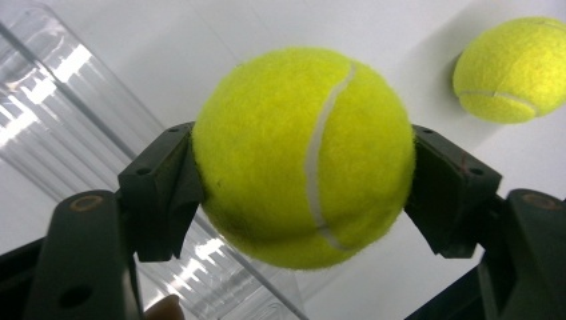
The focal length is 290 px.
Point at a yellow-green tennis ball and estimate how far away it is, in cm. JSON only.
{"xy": [510, 72], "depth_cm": 16.6}
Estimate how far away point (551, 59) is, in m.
0.16
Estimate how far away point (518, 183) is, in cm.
25.1
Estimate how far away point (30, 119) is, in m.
0.19
